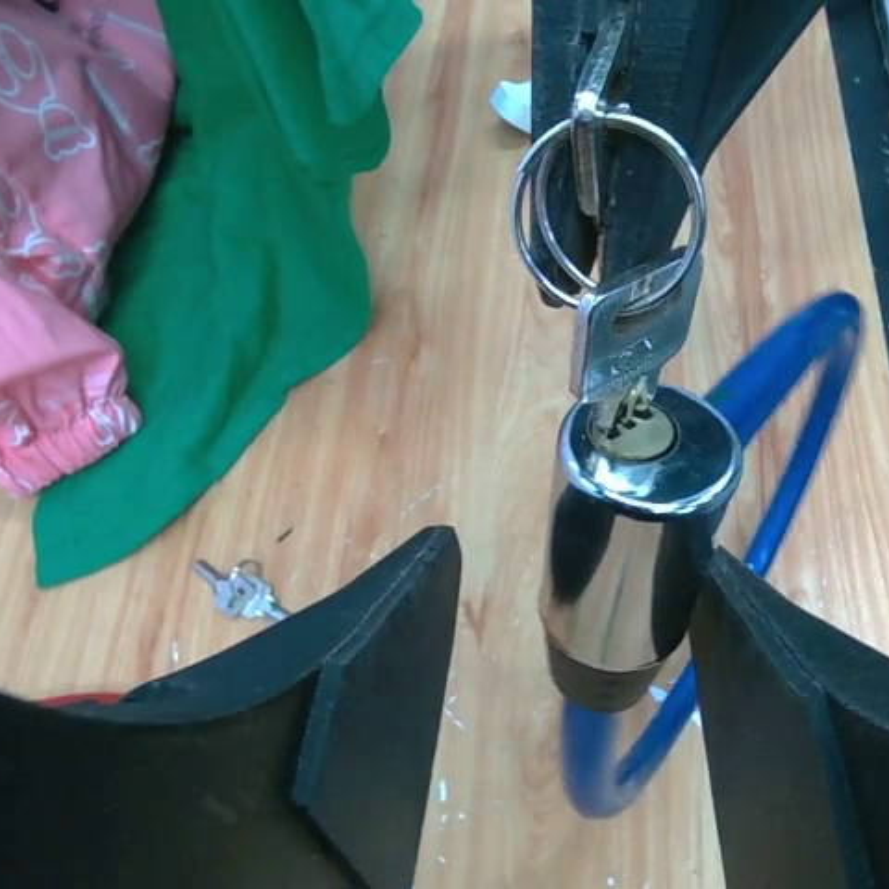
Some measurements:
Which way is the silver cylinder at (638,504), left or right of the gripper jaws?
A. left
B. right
B
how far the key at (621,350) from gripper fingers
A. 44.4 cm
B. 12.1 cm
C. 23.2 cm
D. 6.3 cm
D
